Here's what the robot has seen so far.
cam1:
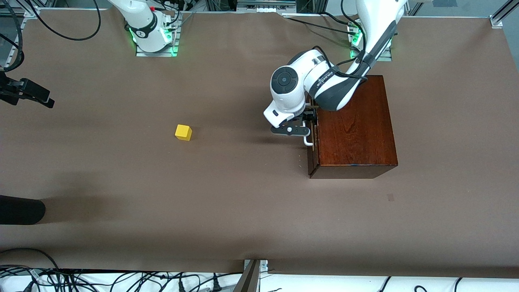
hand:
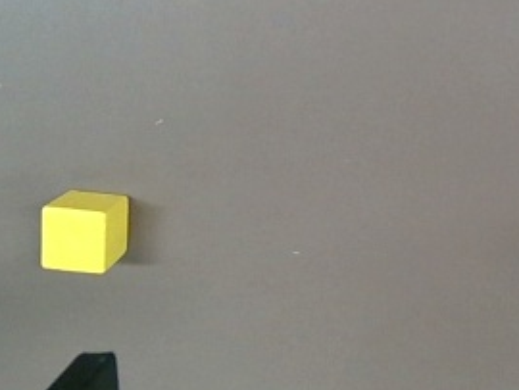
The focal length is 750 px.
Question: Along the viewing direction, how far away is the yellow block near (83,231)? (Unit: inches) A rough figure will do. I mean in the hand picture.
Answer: 23 inches.

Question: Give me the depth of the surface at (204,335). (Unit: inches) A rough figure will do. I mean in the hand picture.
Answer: 26 inches.

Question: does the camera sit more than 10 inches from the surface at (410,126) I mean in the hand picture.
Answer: Yes.

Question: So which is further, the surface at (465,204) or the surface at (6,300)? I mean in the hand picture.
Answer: The surface at (6,300).

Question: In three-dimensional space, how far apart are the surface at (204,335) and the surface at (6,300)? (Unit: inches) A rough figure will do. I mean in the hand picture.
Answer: 7 inches.

